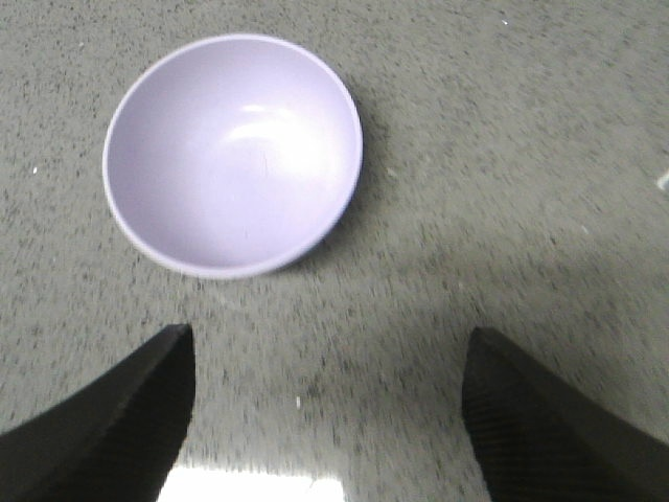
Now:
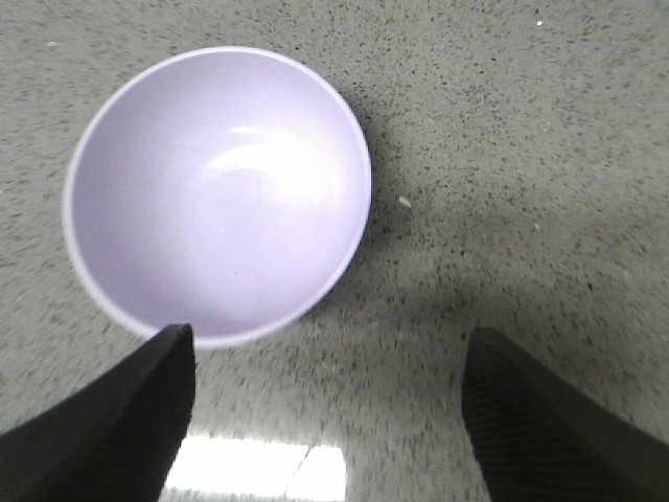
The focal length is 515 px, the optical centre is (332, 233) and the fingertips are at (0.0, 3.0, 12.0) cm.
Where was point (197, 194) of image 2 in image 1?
[212, 165]
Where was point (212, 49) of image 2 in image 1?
[227, 37]
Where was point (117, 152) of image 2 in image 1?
[144, 125]
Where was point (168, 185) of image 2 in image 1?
[188, 157]
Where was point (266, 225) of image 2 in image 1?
[271, 193]
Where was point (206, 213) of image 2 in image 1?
[220, 182]
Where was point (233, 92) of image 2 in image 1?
[244, 76]
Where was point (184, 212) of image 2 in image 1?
[202, 181]
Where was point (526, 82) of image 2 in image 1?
[494, 71]
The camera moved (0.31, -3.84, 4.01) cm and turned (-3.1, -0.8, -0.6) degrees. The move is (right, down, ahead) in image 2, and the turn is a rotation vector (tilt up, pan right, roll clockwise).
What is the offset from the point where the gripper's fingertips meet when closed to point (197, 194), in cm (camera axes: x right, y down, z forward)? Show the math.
In image 1: (212, 165)
Lens distortion: small
Corrected for the turn = (212, 165) rotated by (3.1, 0.8, 0.6) degrees = (219, 135)
Shift in y = 135 - 194 = -59 px
Pixels from centre = 135 - 233 = -98 px
Depth = (focal length · move down - pixels from centre · move ahead) / shift = (515 · (-3.84) - (-98) · 4.01) / (-59) = (-1977.6 - (-392.98)) / (-59) = -1584.62 / (-59) = 26.9 cm
Right of the camera = (x - centre x) · depth / focal length = (197 - 332) · 26.9 / 515 = -7.1 cm
Down from the camera = (y - centre y) · depth / focal length = (194 - 233) · 26.9 / 515 = -2.0 cm
From the fingertips = (right, down, depth) - fingertips = (-7.1, -2.0, 26.9) - (0.0, 3.0, 12.0) = (-7.1, -5.0, 14.9) cm
Would closing now pinch that exact spot? no
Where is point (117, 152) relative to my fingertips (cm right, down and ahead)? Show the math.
In image 1: (144, 125)
Lens distortion: small
Corrected for the turn = (144, 125) rotated by (3.1, 0.8, 0.6) degrees = (151, 94)
Shift in y = 94 - 152 = -58 px
Pixels from centre = 94 - 233 = -139 px
Depth = (focal length · move down - pixels from centre · move ahead) / shift = (515 · (-3.84) - (-139) · 4.01) / (-58) = (-1977.6 - (-557.39)) / (-58) = -1420.21 / (-58) = 24.5 cm
Right of the camera = (x - centre x) · depth / focal length = (117 - 332) · 24.5 / 515 = -10.2 cm
Down from the camera = (y - centre y) · depth / focal length = (152 - 233) · 24.5 / 515 = -3.9 cm
From the fingertips = (right, down, depth) - fingertips = (-10.2, -3.9, 24.5) - (0.0, 3.0, 12.0) = (-10.2, -6.9, 12.5) cm
Would closing now pinch that exact spot? no
